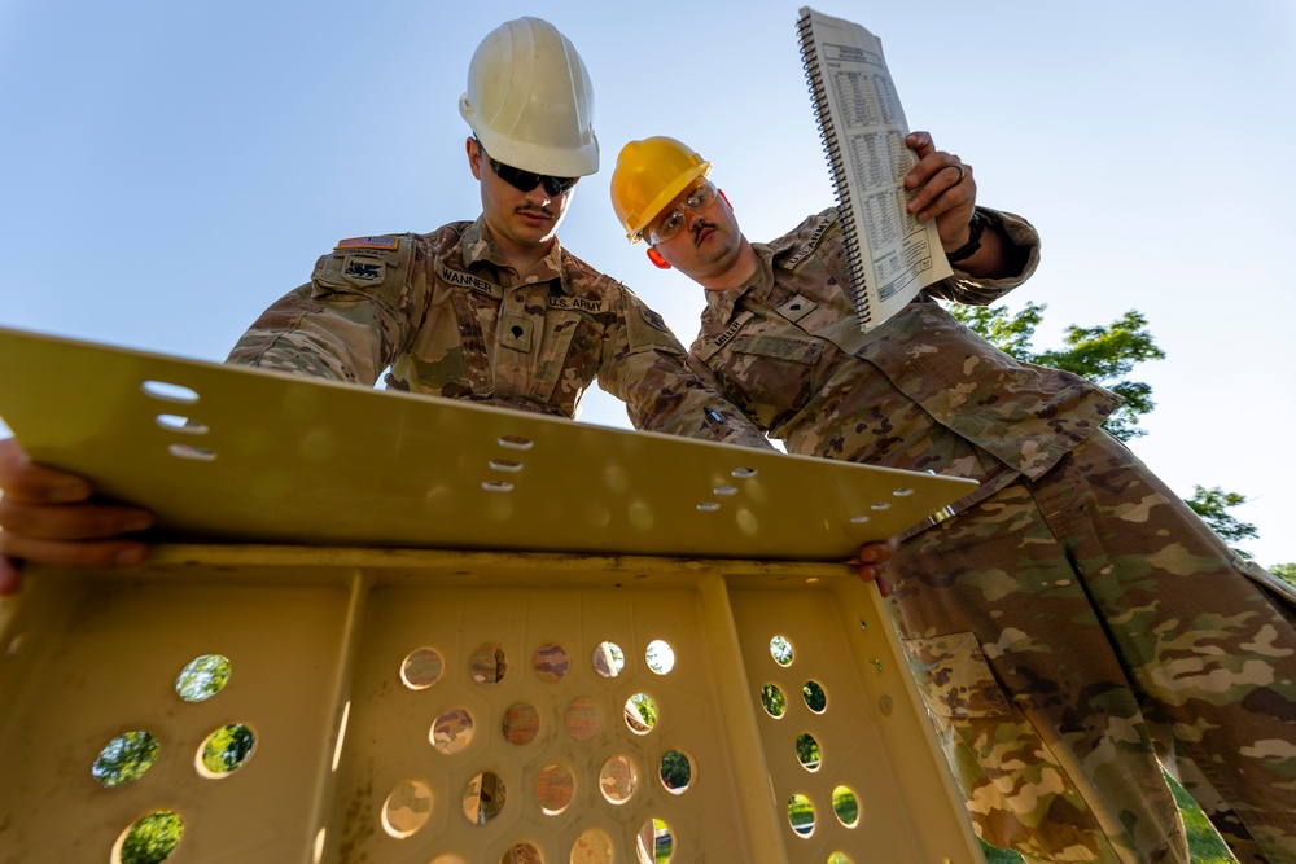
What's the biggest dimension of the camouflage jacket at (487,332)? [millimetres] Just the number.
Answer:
717
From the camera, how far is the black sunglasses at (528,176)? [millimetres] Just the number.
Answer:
999
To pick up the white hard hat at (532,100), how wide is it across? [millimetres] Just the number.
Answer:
253
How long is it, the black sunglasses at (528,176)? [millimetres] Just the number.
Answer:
162
